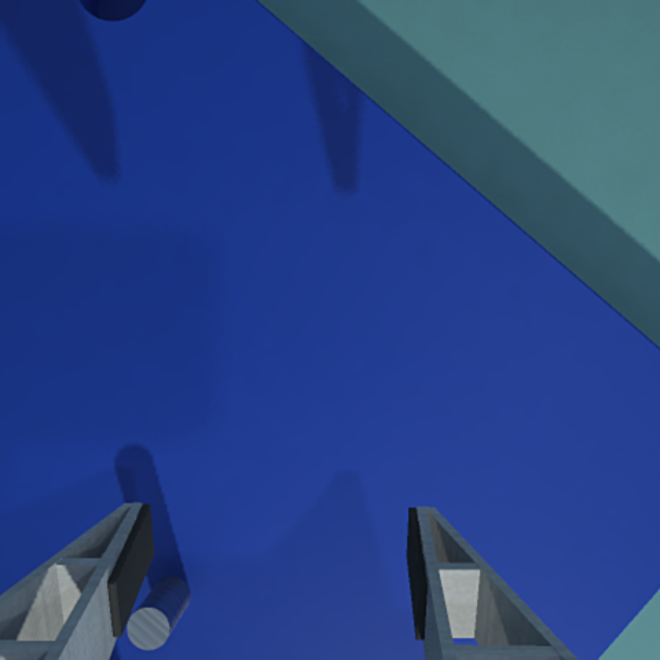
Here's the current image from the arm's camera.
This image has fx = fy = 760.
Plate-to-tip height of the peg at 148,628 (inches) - 0.7 inches
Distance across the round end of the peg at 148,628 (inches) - 0.3 inches
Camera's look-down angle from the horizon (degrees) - 87°
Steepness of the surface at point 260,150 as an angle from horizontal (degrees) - 0°
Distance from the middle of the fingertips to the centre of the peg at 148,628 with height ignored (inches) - 1.5 inches
